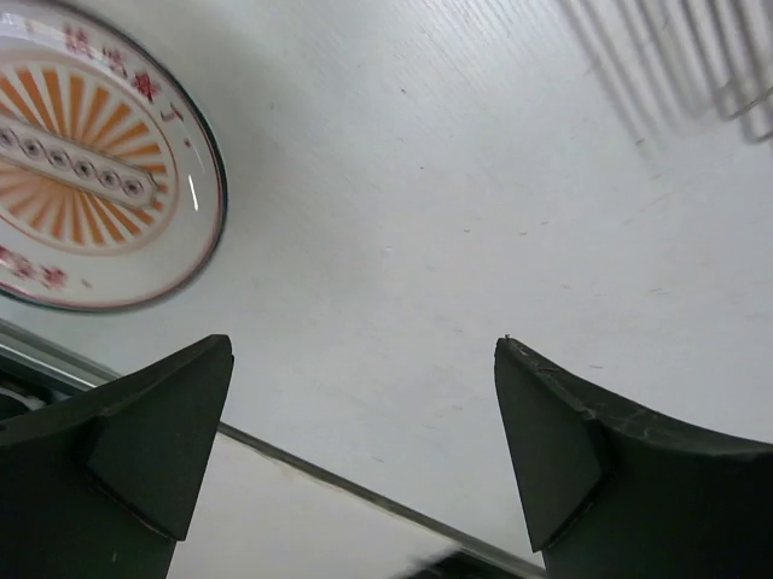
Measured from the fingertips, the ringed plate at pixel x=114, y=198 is 20.6 centimetres away.
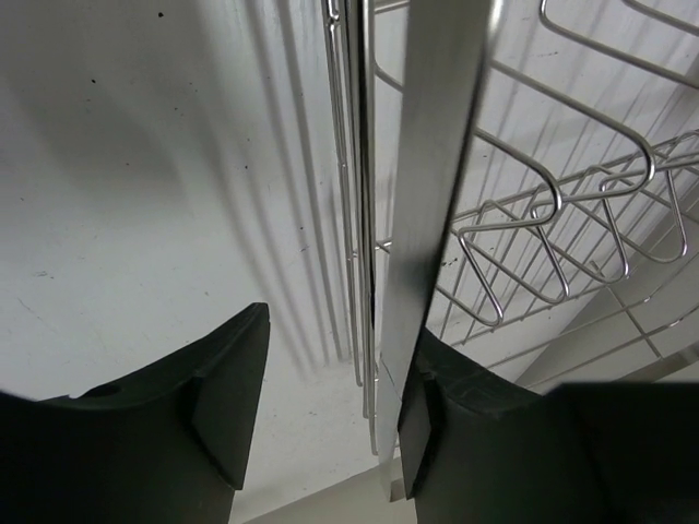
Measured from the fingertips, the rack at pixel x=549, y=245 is 25.5 centimetres away.
